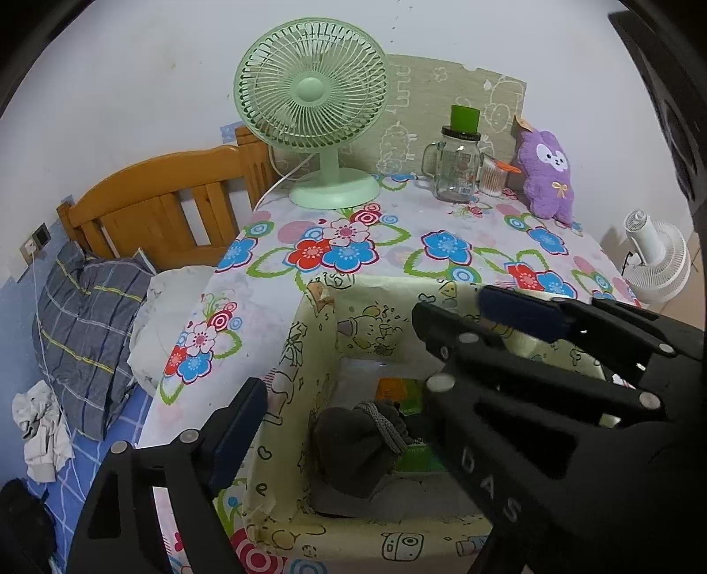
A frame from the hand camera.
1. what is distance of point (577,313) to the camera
9.0 centimetres.
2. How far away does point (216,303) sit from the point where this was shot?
29.8 centimetres.
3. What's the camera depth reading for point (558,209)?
42.8 centimetres.
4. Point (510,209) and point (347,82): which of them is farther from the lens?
Point (510,209).
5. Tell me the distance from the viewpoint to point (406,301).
17.7 centimetres.
